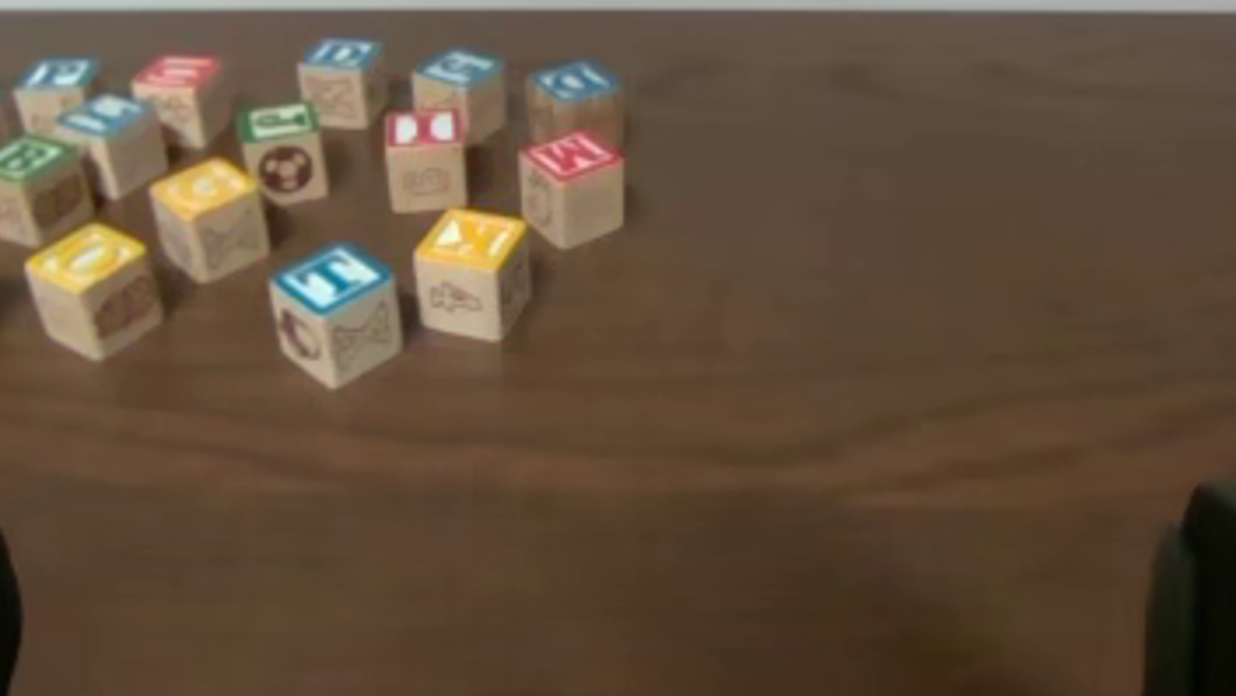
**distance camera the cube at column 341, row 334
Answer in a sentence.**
The camera is separated from the cube at column 341, row 334 by 353 mm.

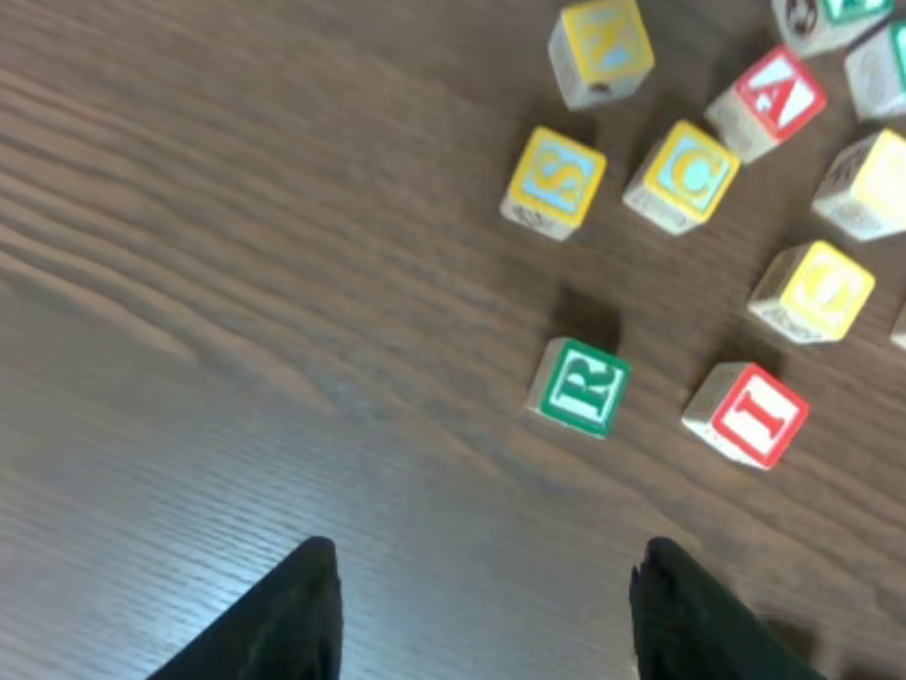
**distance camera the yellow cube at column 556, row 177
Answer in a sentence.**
The camera is separated from the yellow cube at column 556, row 177 by 266 mm.

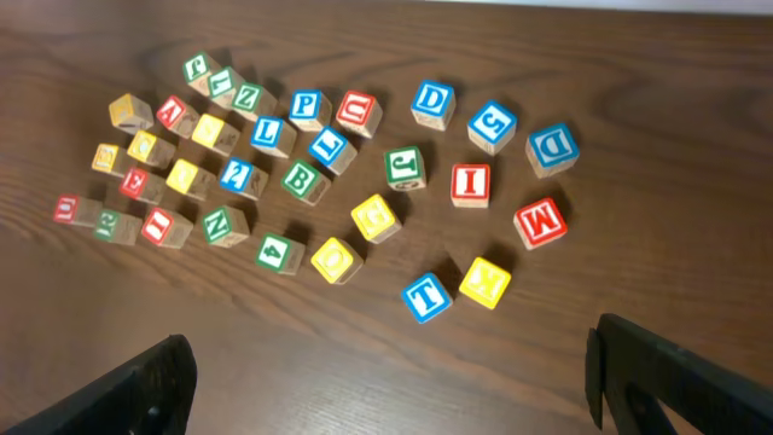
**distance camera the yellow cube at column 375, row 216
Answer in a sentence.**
The camera is separated from the yellow cube at column 375, row 216 by 337 mm.

